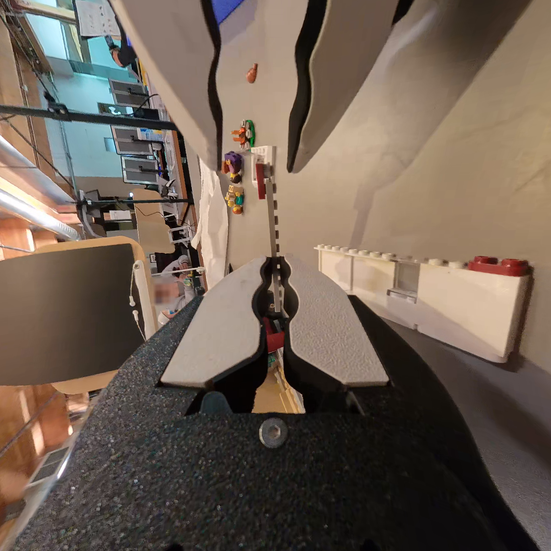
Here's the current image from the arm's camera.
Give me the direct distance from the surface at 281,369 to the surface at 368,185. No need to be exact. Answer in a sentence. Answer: The Euclidean distance from the surface at 281,369 to the surface at 368,185 measures 0.18 metres.
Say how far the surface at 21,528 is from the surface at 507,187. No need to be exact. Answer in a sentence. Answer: Measured in 3D, the distance from the surface at 21,528 to the surface at 507,187 is 4.53 metres.
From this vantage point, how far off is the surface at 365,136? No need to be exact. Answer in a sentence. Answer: The camera sees the surface at 365,136 at a depth of 0.13 metres.
